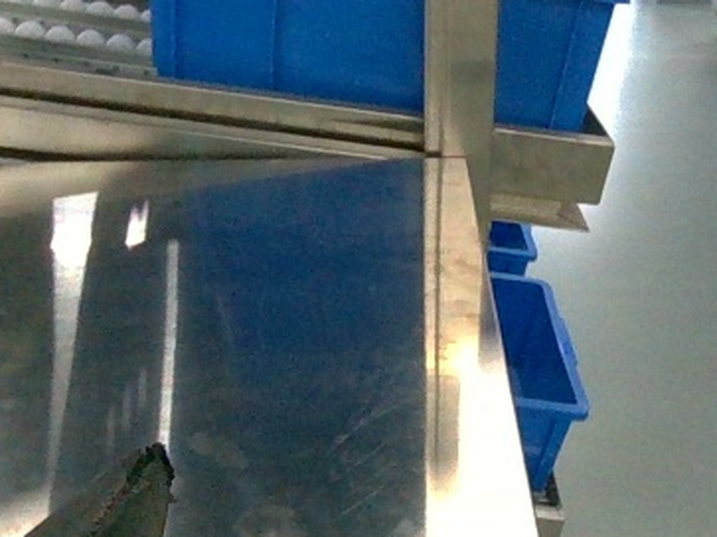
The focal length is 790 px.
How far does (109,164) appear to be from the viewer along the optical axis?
0.765 metres

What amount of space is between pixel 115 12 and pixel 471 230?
72.5 cm

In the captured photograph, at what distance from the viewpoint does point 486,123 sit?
731 mm

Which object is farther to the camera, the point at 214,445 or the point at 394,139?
the point at 394,139

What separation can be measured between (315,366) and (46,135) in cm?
45.8

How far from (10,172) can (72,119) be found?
0.075m

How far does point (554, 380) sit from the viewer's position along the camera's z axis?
1150 mm

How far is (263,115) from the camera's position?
0.792m

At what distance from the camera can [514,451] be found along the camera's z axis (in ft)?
1.294

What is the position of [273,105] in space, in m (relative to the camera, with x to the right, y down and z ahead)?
(-0.082, -0.161, 0.788)

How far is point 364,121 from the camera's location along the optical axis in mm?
792

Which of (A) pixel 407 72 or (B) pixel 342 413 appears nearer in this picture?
(B) pixel 342 413

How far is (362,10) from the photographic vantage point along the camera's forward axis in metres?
0.779

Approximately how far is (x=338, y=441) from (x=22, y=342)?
0.729 feet

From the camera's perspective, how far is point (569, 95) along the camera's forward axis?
80.3cm

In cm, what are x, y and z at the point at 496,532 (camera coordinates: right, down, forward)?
(6.3, 12.0, 34.8)

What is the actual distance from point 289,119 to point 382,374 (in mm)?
403

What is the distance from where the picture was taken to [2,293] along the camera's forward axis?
557 mm

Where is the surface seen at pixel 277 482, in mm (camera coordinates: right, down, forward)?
(-38, 104, 382)

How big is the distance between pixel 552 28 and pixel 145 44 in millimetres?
514
